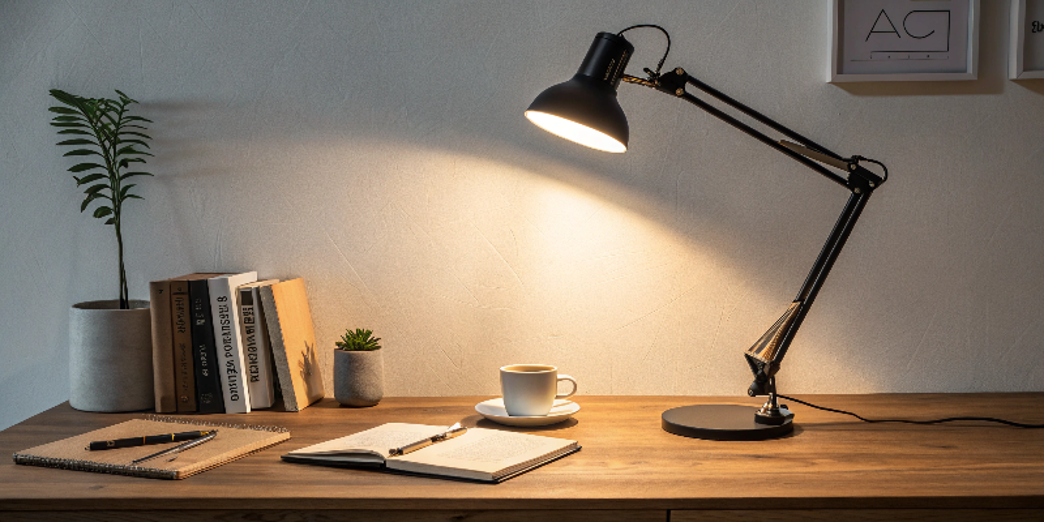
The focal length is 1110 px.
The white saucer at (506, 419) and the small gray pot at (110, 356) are 0.57 m apart.
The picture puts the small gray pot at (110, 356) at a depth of 1.57 m.
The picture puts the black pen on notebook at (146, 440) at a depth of 1.36 m.
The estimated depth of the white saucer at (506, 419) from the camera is 1.49 m.
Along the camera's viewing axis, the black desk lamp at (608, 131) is 1.36 m out.
